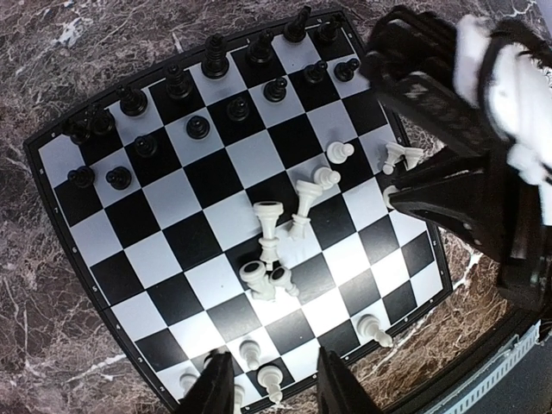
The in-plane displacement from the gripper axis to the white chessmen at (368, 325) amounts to 7.7 centimetres to the right and 8.6 centimetres down.
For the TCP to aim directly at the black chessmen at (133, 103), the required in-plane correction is 9.1 centimetres to the left and 7.9 centimetres up.
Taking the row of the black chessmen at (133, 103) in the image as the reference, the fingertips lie below it.
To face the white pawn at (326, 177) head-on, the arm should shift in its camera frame up.
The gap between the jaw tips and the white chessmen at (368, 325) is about 15.1 centimetres.
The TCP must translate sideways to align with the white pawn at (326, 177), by 3.7 centimetres to the right.
